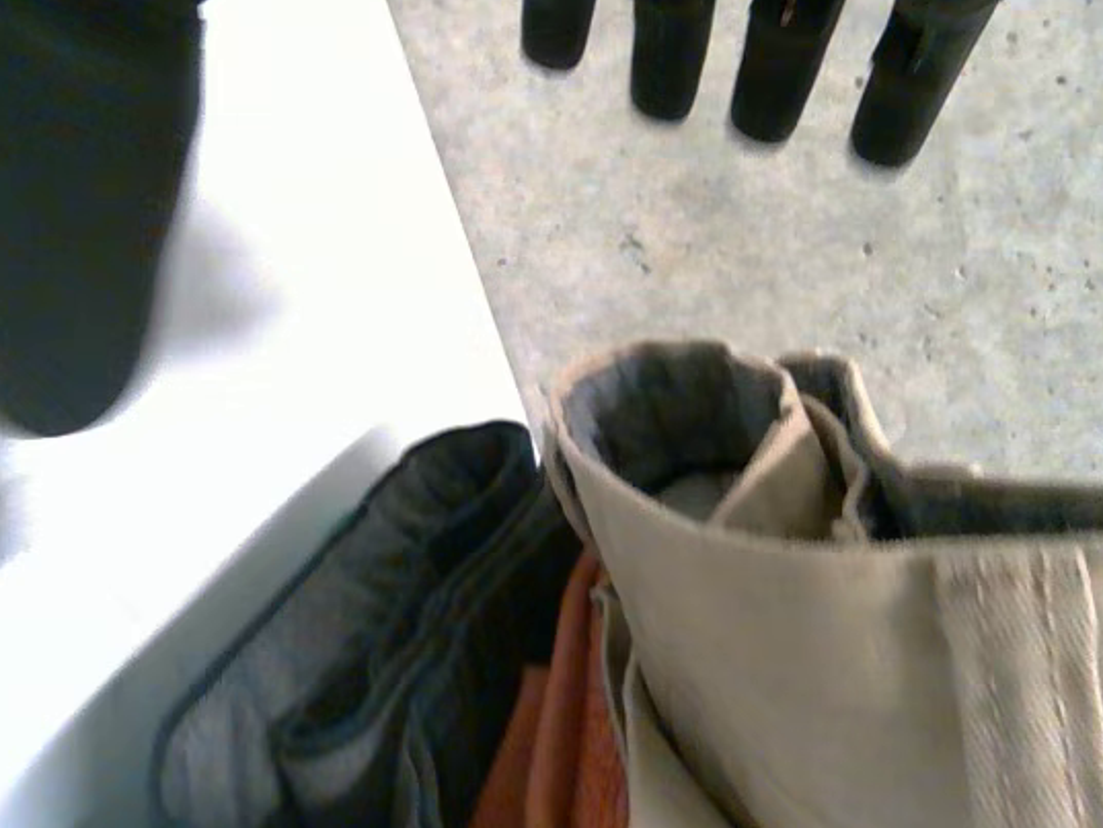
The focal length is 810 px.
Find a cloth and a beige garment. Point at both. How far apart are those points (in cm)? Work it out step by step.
Cloth: at (331, 753), depth ~ 15.1 cm
Beige garment: at (915, 670), depth ~ 8.6 cm
Offset across the image ~ 8.7 cm
Depth offset = 15.1 - 8.6 = 6.5 cm
Total distance = sqrt(offset across the image**2 + depth offset**2) = sqrt(8.7**2 + 6.5**2) = 10.9 cm
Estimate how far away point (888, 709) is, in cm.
8.9
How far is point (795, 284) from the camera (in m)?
0.520
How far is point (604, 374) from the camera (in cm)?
24.2
